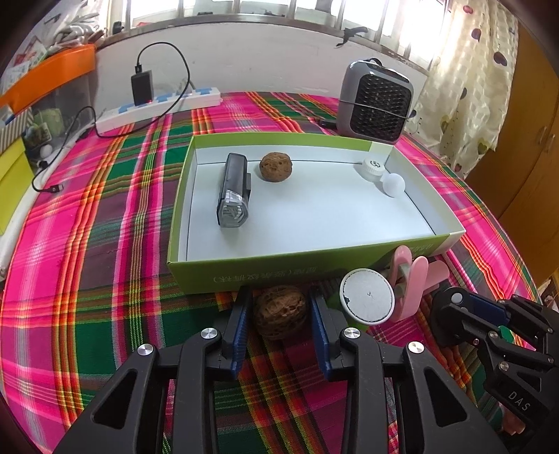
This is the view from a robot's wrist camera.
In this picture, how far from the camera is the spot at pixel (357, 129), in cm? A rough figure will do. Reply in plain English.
Somewhere near 28 centimeters.

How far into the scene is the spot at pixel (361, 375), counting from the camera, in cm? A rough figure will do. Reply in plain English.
Somewhere near 5 centimeters.

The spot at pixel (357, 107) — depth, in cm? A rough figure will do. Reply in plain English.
About 25 centimeters.

